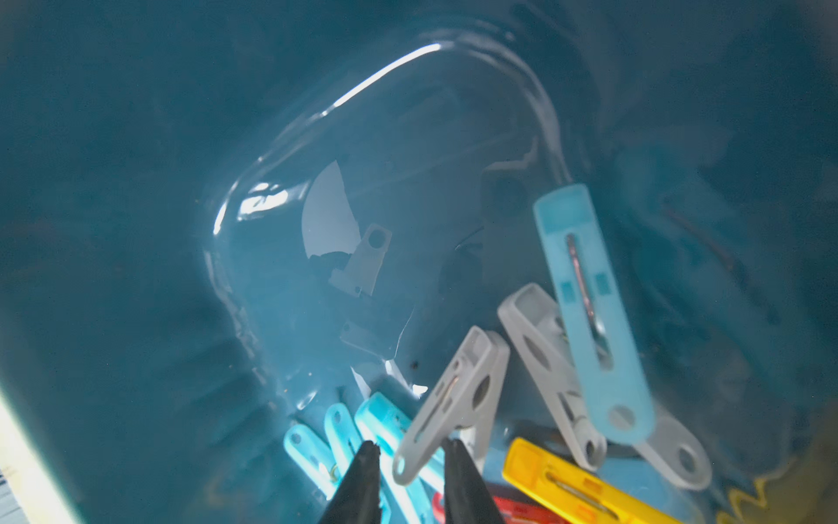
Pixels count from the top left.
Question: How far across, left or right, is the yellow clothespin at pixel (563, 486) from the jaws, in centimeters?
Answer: Right: 4.4 centimeters

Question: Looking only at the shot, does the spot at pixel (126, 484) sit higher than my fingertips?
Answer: No

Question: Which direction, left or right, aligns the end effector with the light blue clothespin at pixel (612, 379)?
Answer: Right

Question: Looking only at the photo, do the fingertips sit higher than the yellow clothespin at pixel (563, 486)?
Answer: Yes

